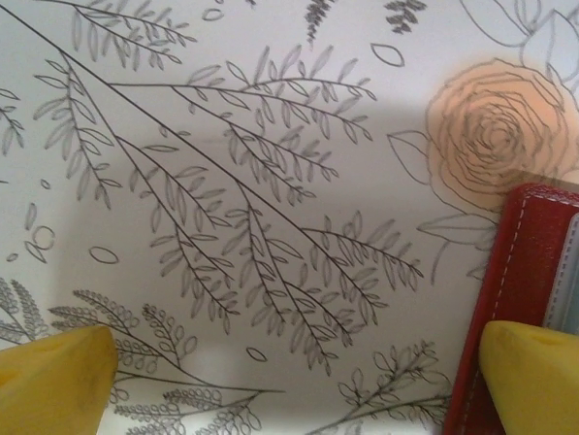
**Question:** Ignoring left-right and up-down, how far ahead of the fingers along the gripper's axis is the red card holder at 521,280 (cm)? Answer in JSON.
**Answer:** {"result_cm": 0.8}

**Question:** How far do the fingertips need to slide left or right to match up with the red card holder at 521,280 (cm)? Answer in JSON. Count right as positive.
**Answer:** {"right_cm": 5.6}

